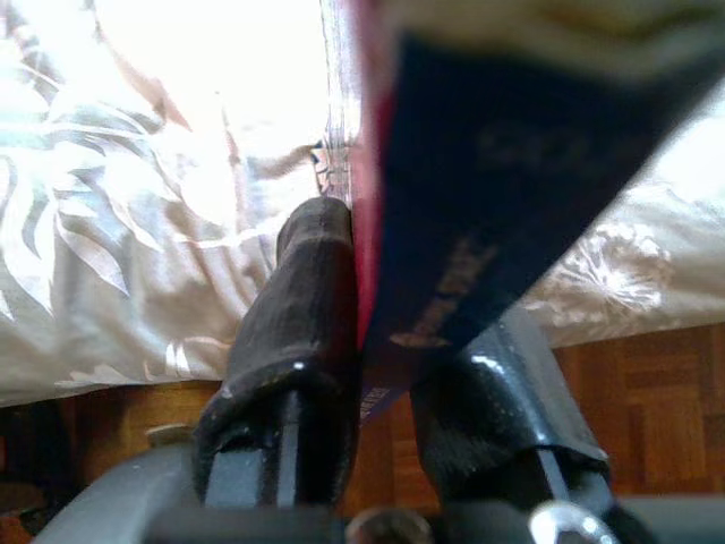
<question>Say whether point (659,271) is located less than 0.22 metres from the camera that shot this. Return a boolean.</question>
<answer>false</answer>
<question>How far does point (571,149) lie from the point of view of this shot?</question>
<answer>around 0.043 metres</answer>
